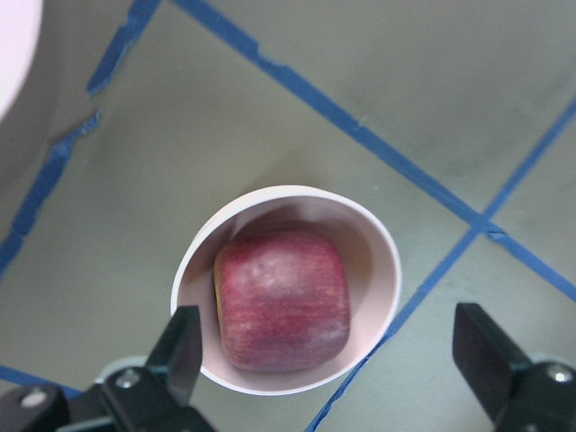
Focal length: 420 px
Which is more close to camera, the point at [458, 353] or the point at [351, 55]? The point at [458, 353].
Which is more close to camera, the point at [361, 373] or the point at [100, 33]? The point at [100, 33].
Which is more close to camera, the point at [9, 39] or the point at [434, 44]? The point at [9, 39].
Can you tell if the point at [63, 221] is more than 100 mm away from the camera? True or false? True.
